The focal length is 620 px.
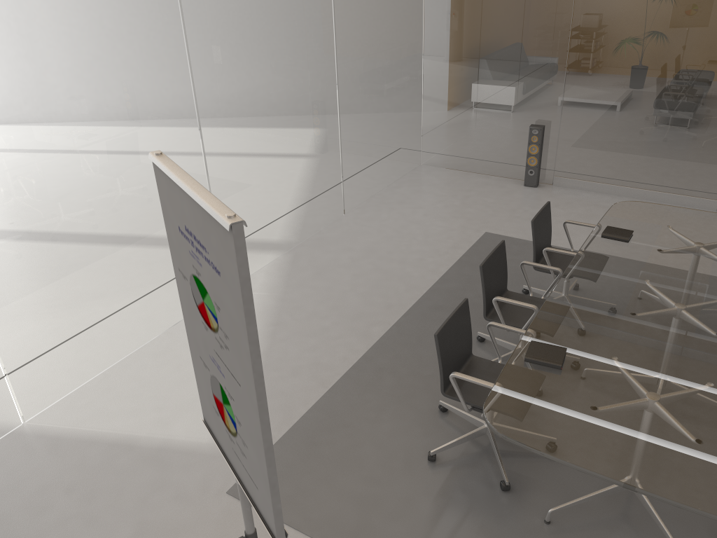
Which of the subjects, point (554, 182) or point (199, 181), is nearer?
point (199, 181)

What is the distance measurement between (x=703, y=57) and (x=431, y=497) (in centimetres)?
510

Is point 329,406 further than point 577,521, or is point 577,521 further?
point 329,406

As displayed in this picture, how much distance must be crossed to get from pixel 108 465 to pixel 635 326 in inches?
121

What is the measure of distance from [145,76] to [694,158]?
535 centimetres

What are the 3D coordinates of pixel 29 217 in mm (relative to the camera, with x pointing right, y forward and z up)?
(-1946, 3669, 304)

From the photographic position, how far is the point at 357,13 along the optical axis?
20.0 feet

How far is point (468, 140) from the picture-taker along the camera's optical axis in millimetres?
7605

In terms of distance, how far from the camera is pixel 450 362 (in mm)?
3413

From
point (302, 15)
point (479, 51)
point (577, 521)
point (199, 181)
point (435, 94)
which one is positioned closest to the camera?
point (577, 521)

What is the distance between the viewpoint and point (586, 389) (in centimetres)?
293

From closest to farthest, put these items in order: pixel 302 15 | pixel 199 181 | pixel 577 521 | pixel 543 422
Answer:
pixel 543 422, pixel 577 521, pixel 199 181, pixel 302 15

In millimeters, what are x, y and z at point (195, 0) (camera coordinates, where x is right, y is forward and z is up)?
(-1148, 4360, 1885)

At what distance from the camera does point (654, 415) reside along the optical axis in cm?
276

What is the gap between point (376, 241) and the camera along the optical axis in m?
6.11

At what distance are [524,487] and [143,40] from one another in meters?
3.60

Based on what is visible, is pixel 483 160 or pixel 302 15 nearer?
pixel 302 15

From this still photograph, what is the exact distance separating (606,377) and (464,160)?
5.11m

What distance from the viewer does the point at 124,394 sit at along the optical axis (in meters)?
4.17

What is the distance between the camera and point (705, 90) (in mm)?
6056

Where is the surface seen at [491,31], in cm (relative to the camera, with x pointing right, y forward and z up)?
(148, 691, 265)

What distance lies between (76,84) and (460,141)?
494 centimetres

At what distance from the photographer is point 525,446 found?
8.62ft
